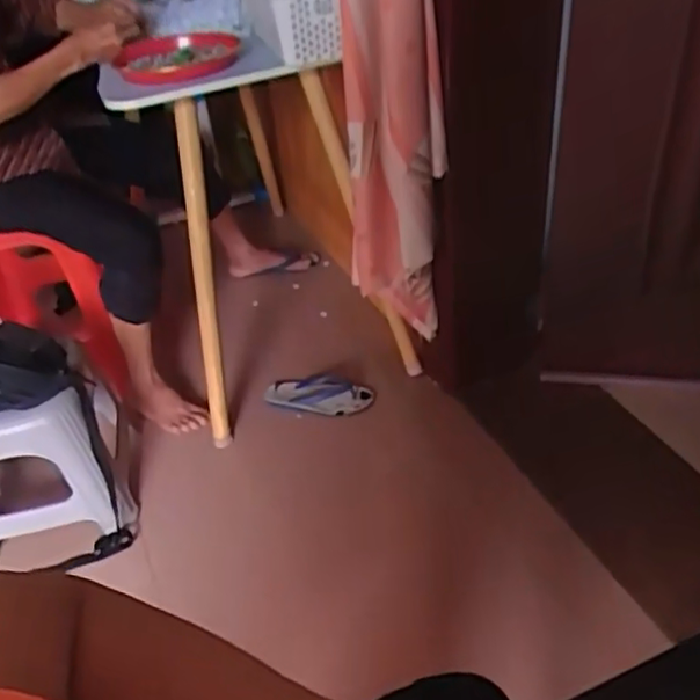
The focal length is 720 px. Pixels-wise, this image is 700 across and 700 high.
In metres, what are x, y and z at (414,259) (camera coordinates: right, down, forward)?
(0.124, -0.176, 1.394)

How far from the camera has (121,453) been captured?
1.493 m

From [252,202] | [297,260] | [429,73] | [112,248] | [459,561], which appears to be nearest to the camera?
[429,73]

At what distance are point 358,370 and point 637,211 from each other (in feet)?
2.321

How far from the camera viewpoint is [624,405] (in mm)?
1586

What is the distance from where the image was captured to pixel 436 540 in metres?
1.492

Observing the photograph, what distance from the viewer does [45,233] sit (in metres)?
1.339

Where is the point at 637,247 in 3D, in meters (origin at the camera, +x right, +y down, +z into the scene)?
(0.557, -0.198, 1.396)

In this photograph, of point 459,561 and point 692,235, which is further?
point 459,561

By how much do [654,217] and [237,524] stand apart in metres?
1.035

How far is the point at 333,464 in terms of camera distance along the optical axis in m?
1.560

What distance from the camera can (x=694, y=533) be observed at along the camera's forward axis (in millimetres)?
1597

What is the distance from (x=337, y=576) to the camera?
1.502 metres

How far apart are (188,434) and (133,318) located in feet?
0.944

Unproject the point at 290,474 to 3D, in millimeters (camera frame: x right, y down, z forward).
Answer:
(-128, 268, 1552)

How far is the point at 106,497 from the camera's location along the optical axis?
1305 mm

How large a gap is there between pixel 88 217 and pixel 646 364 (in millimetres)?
1157

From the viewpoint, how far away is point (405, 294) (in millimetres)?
1439

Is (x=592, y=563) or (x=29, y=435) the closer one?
(x=29, y=435)

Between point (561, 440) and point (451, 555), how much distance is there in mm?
381

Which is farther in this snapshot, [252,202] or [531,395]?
[252,202]

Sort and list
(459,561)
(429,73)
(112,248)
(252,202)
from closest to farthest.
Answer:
(429,73) < (112,248) < (459,561) < (252,202)

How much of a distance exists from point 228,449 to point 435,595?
522mm
